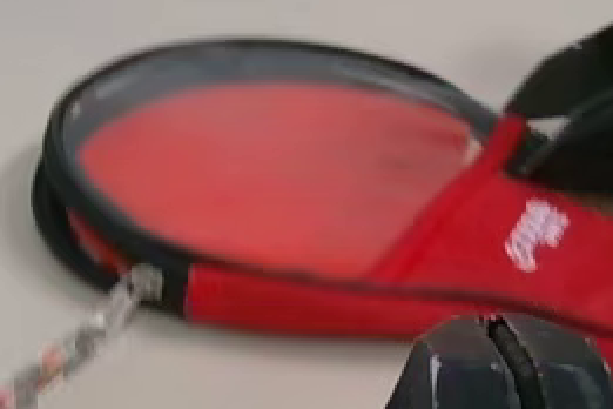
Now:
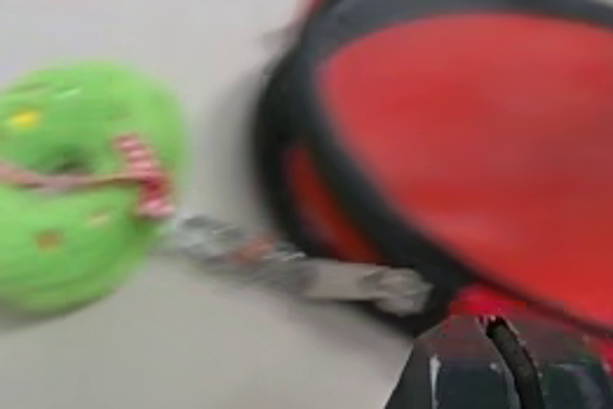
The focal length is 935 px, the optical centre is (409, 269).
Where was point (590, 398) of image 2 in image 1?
on the gripper
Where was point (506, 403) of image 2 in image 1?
on the gripper
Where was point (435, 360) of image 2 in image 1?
on the gripper
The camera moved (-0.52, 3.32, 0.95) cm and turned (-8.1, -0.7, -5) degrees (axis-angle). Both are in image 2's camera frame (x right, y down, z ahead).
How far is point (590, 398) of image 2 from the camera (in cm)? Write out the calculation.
In image 1: it moves with the camera, so can't triangulate
Estimated depth ~ 7.5 cm
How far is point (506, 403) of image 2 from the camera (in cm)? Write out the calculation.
In image 1: it moves with the camera, so can't triangulate
Estimated depth ~ 7.4 cm
